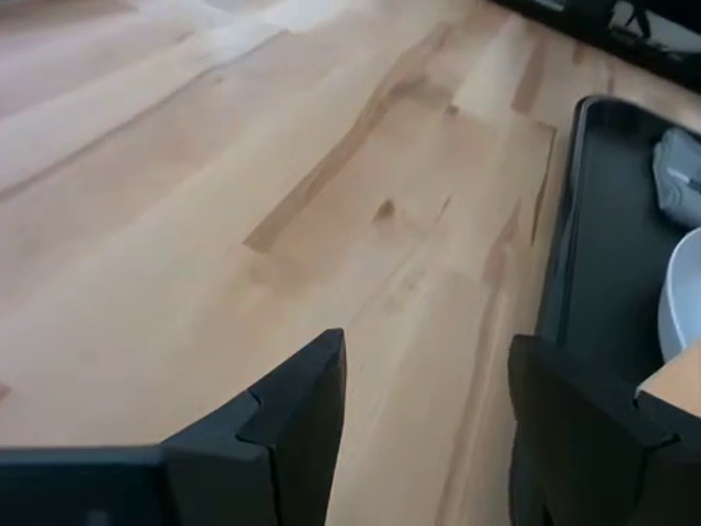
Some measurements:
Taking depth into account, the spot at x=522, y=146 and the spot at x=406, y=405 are twenty-four centimetres apart.
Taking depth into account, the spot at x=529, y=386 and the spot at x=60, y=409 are fifteen centimetres apart.
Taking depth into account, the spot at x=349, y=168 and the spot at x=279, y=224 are seven centimetres apart.
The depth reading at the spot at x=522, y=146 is thirty-five centimetres.
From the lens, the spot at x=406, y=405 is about eighteen centimetres away.
